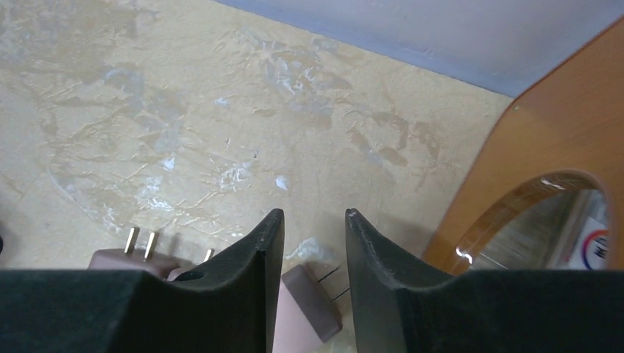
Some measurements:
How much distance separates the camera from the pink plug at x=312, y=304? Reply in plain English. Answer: About 6.5 inches from the camera.
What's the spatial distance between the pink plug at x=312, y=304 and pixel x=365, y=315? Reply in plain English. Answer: ~3.6 inches
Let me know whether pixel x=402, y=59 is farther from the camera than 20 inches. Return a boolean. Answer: False
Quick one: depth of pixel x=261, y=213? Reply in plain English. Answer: It's roughly 8.0 inches from the lens.
